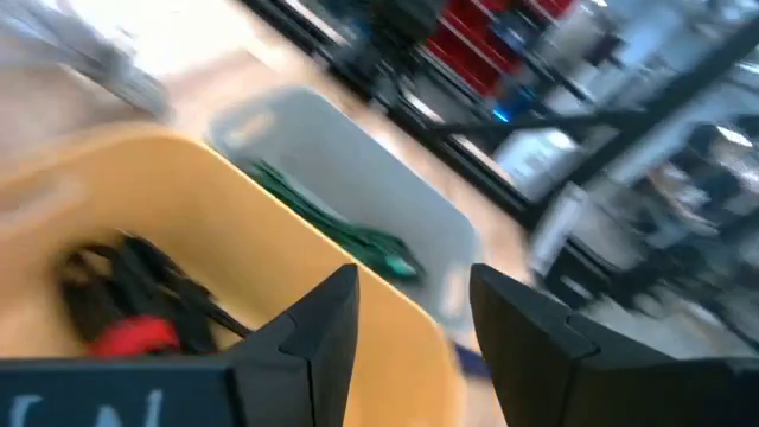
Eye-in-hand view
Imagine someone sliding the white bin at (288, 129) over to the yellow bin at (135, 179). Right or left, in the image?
left
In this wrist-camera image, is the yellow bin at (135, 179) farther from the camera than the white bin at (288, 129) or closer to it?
closer
